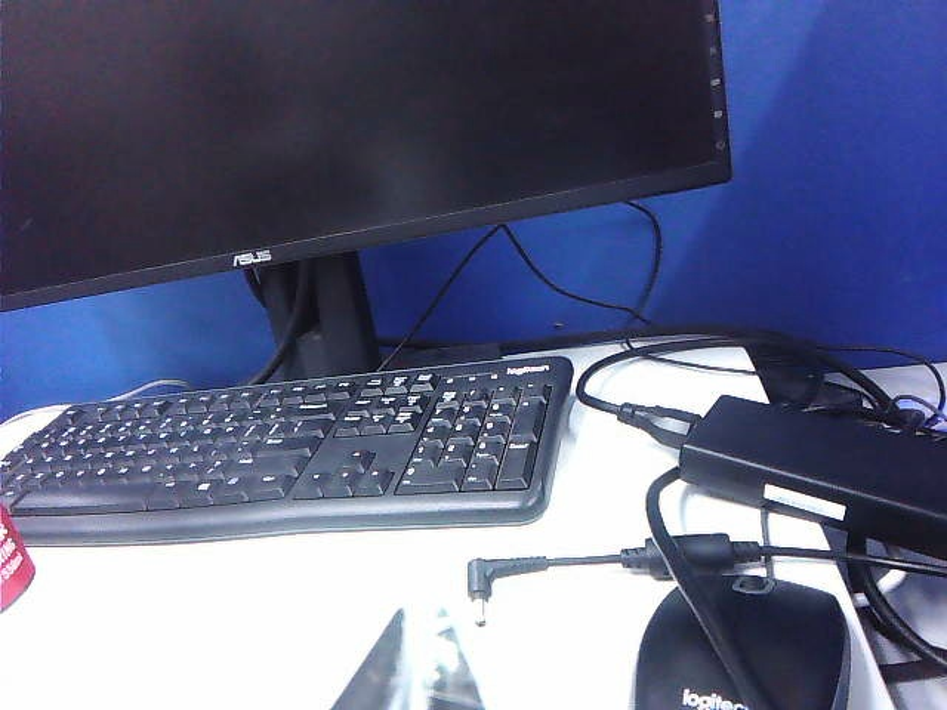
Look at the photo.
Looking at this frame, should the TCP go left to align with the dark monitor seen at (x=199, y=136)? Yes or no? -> Yes
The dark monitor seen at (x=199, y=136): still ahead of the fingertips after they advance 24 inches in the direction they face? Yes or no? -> No
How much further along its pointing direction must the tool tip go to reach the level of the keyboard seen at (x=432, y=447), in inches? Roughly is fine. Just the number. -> 10
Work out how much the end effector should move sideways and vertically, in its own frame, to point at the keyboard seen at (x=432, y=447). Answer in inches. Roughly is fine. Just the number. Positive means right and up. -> (-1, -7)
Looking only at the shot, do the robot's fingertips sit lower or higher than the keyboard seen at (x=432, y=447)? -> Lower
